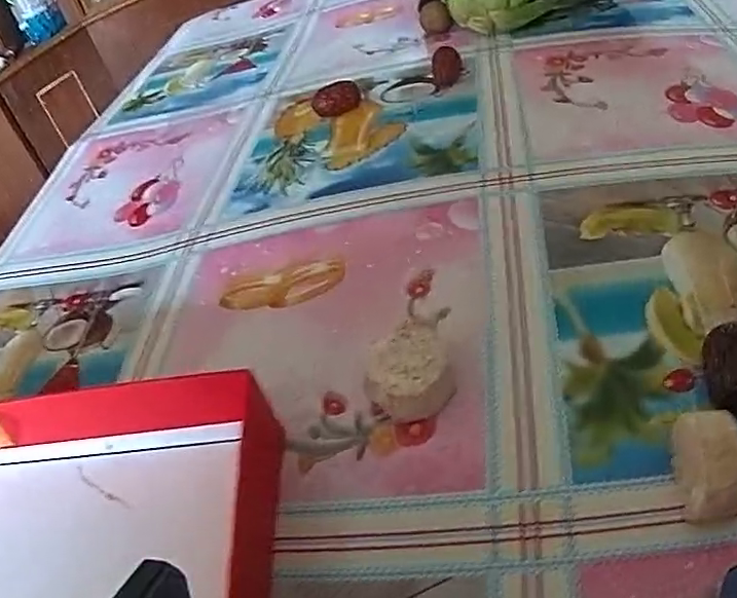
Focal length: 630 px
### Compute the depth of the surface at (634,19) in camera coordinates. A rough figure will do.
Roughly 343 mm.

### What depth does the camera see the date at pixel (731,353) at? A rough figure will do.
Roughly 146 mm.

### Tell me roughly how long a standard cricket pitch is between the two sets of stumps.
About 20 metres (22 yards)

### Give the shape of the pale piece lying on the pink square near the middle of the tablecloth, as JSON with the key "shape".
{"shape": "round"}

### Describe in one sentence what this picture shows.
A table covered with a patterned cloth of fruit, flowers and rings holds a red-sided box, a round pale piece, some reddish-brown oval items and a leafy green vegetable at the far end.

